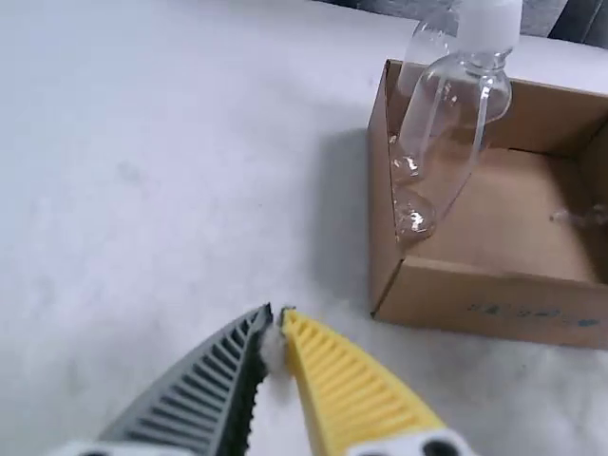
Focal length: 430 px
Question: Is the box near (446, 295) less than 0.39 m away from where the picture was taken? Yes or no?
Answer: yes

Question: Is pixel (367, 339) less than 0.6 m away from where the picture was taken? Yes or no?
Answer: yes

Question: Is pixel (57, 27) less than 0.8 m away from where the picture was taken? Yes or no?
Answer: yes

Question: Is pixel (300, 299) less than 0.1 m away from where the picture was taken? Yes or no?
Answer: no

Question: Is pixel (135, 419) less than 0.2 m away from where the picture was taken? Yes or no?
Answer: yes

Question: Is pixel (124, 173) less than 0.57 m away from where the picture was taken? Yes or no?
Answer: yes

